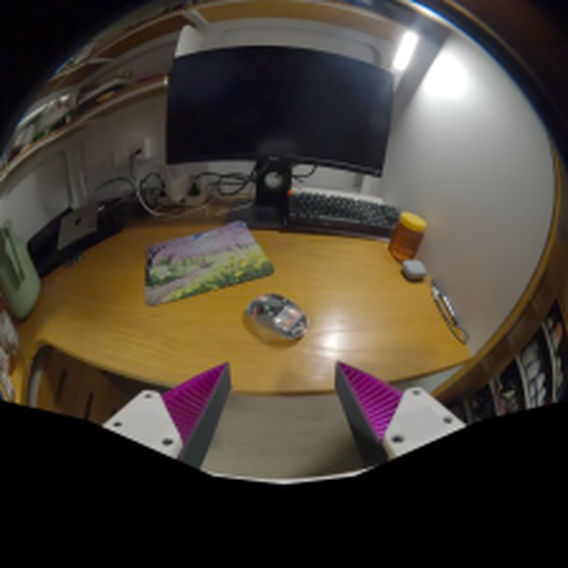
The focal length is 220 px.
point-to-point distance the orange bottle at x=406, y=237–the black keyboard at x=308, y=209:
26.9cm
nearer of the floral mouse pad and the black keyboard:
the floral mouse pad
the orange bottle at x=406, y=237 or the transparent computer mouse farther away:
the orange bottle
